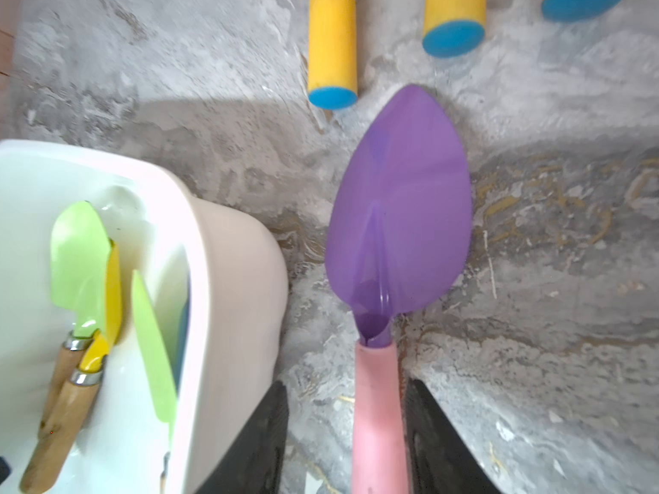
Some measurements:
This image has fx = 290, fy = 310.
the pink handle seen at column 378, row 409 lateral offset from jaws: right 1 cm
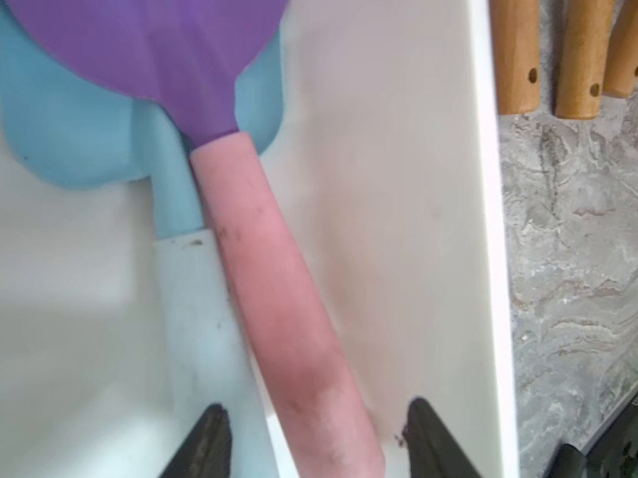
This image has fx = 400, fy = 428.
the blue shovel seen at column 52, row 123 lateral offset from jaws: left 6 cm
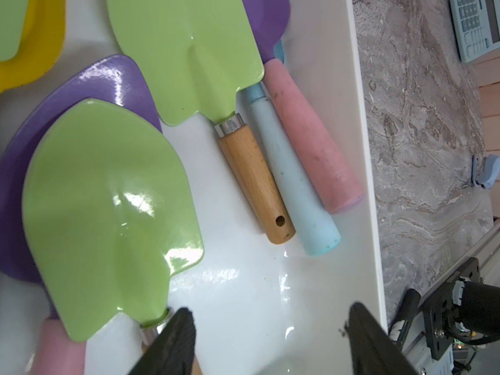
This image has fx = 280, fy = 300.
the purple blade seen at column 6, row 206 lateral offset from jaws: left 10 cm
